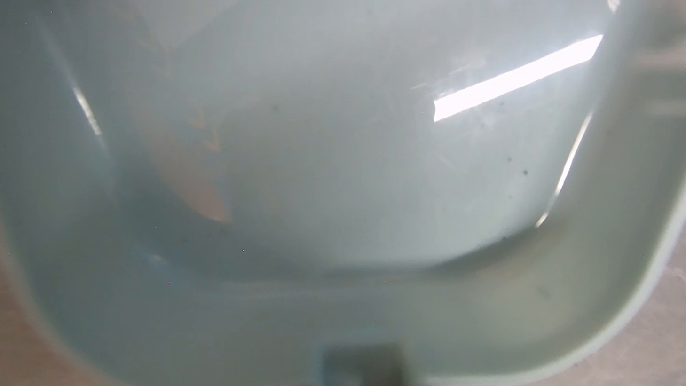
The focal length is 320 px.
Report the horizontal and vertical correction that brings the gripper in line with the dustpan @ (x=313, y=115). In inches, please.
left: 0.4, up: 2.6

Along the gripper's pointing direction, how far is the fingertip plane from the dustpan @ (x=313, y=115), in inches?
0.4

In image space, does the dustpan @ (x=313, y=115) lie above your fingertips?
yes

